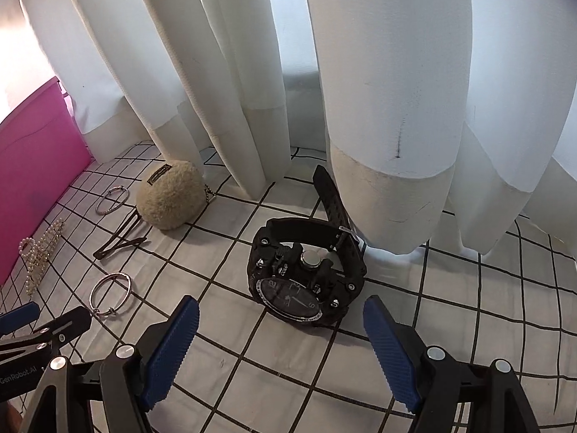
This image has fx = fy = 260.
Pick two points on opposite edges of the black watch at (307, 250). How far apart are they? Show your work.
Real size ≈ 6.8 cm
Edges: (272, 218), (357, 297)
Size in pixels = √((357 - 272)² + (297 - 218)²) = 116 px
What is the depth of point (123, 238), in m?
0.224
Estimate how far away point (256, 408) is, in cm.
12.7
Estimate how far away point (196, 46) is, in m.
0.119
